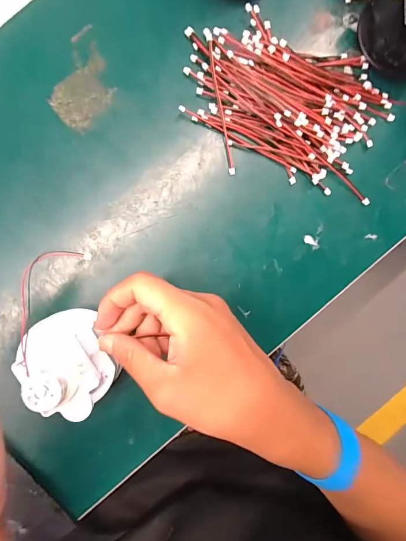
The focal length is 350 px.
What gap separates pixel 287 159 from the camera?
287mm

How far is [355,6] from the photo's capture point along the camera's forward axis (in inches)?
11.18

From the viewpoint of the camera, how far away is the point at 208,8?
27.6 centimetres

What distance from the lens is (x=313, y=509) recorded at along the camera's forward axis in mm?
265

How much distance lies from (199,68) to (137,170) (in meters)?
0.10

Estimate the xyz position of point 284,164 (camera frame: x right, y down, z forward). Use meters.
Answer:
(0.068, -0.088, 0.288)

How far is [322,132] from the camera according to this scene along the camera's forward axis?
11.02 inches

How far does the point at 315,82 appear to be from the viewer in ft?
0.92

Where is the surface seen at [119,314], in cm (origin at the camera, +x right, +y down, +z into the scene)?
(-5.5, 2.9, 22.9)

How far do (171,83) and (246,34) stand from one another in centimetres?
7.0

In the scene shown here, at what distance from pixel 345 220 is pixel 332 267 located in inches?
1.64

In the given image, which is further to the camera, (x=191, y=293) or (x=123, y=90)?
(x=123, y=90)

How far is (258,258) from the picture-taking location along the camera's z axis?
0.30m

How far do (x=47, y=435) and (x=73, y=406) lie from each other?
8.9 cm

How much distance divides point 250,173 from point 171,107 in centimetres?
8.4

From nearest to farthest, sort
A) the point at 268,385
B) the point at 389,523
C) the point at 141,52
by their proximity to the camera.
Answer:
1. the point at 268,385
2. the point at 389,523
3. the point at 141,52

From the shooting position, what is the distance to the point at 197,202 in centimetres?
29.2

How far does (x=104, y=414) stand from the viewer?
0.30 meters

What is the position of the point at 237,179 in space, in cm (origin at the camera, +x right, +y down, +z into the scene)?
(2.9, -7.6, 29.0)

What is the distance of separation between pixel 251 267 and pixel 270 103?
13.3cm

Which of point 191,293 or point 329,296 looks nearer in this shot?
point 191,293

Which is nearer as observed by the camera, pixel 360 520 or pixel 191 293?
pixel 191 293

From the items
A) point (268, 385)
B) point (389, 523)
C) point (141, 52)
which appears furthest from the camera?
point (141, 52)
